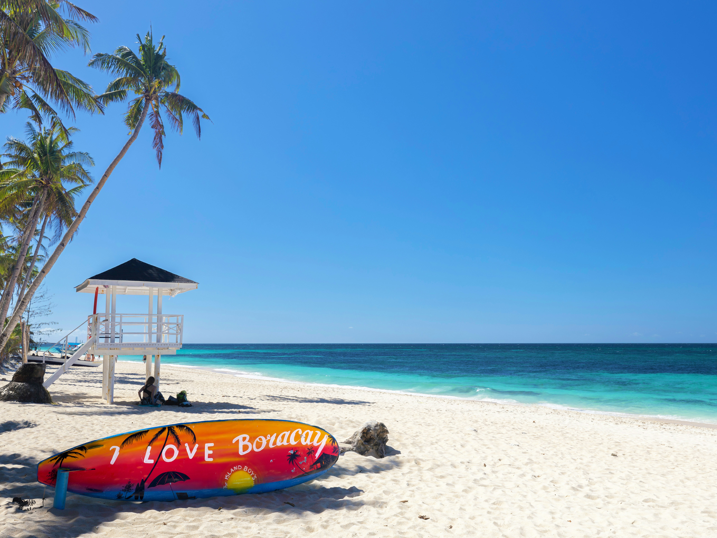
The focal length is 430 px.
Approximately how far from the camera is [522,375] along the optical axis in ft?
114

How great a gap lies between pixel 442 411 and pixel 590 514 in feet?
28.3

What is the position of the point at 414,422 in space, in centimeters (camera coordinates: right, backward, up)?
(135, -1050, -372)

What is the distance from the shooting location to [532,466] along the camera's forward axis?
23.8 ft

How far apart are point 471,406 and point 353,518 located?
13.7m

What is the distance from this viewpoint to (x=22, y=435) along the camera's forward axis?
702 centimetres

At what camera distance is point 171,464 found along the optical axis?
4.85m

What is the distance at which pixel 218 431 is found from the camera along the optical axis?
202 inches

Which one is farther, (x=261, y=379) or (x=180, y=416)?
(x=261, y=379)

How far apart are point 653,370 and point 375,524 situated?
44.5 m

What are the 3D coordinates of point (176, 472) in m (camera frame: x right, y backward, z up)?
(-2.06, -4.86, -2.30)

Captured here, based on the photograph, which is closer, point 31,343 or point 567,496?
point 567,496

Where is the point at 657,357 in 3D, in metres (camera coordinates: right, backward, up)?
(41.16, -60.10, -12.21)

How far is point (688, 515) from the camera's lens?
5.49 m

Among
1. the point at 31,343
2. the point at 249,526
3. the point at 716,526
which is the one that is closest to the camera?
the point at 249,526

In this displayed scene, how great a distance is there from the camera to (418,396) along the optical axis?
21.5 metres

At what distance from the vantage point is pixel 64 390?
48.0 ft

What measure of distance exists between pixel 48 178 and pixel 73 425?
13277 mm

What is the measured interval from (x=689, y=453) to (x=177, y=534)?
33.3 feet

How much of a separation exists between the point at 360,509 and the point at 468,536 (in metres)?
1.24

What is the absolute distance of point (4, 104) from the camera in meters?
11.7

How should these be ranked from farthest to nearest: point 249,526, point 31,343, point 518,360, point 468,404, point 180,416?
1. point 518,360
2. point 31,343
3. point 468,404
4. point 180,416
5. point 249,526
